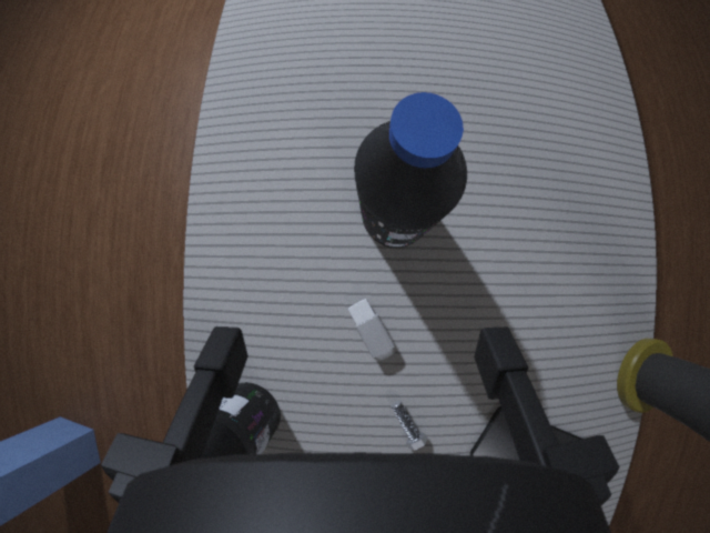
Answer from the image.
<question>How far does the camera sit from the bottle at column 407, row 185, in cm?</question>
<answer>Its depth is about 16.3 centimeters.</answer>
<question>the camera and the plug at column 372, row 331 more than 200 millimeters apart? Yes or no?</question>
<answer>Yes</answer>
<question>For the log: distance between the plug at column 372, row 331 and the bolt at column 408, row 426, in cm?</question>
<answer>About 10.3 centimeters.</answer>
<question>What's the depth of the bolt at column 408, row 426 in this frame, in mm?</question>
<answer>311 millimeters, roughly.</answer>
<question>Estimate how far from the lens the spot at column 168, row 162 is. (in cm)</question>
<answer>The camera is 100.1 centimeters from the spot at column 168, row 162.</answer>
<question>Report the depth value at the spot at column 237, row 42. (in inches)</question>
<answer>About 13.7 inches from the camera.</answer>
